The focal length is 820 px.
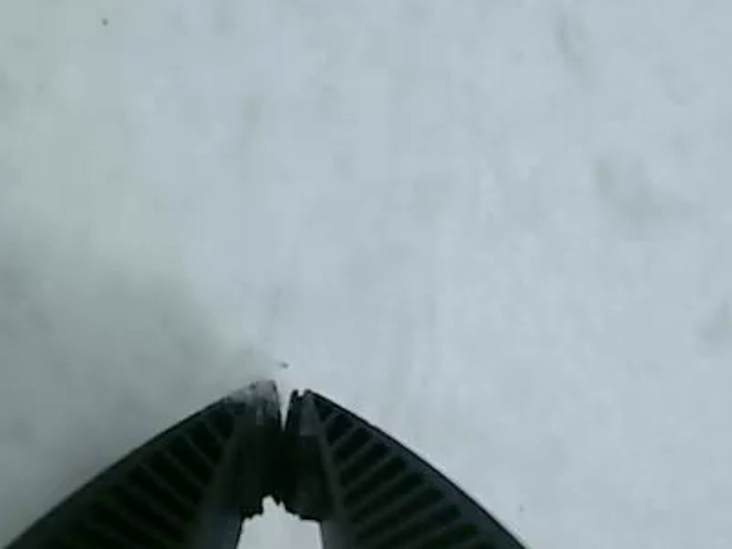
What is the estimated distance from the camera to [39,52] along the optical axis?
13.4 cm

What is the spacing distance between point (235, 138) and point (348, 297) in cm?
3.6

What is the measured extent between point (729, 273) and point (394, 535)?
0.406 ft

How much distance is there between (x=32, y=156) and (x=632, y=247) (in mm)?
120

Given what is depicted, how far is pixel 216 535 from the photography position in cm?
10.4

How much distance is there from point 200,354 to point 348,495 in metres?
0.050

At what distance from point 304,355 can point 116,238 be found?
40mm

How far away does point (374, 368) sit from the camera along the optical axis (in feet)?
0.514

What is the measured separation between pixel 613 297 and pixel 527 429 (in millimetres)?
34

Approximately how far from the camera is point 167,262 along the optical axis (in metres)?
0.142

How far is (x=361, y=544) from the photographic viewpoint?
0.096m

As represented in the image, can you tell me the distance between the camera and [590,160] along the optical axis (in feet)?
0.567

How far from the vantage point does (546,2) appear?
16.8cm

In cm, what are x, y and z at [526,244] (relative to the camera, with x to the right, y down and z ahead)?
(3.2, -0.6, 16.7)

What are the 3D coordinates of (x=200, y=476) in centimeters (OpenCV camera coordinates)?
(-2.2, 2.7, 11.0)

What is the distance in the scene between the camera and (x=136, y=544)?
3.70 inches

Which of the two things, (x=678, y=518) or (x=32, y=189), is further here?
(x=678, y=518)

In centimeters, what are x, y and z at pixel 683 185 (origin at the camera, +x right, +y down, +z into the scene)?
(6.8, -1.9, 18.2)

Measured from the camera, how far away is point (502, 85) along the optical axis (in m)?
0.166
